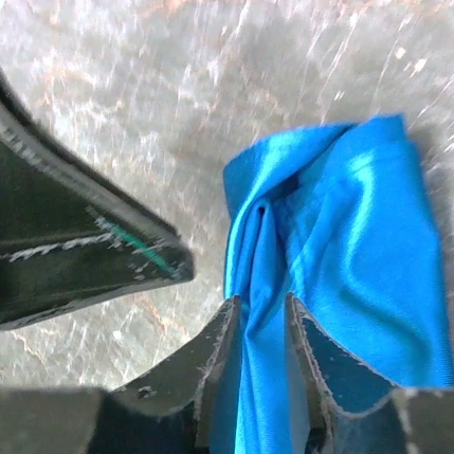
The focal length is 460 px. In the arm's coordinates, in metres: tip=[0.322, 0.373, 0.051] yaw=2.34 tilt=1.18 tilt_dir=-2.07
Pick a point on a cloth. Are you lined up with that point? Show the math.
Cloth: pixel (333, 237)
Where the gripper would land if it went straight down: (325, 314)
Offset right in the image ≈ 0.014 m
Offset up in the image ≈ 0.026 m
Image right, in the arm's axes = (cos(yaw), sin(yaw)) = (cos(2.34), sin(2.34)) = (-0.696, 0.718)
Image up, in the arm's axes = (-sin(yaw), cos(yaw)) = (-0.718, -0.696)
Move = offset right * image right + offset up * image up = 0.014 * (-0.696, 0.718) + 0.026 * (-0.718, -0.696) = (-0.028, -0.008) m
Goal = tip + move = (0.322, 0.373) + (-0.028, -0.008) = (0.294, 0.365) m
Length of the move = sqrt((-0.028)^2 + (-0.008)^2) = 0.029 m
Lined up (within 0.02 m)? 0.029 >= 0.02, so no
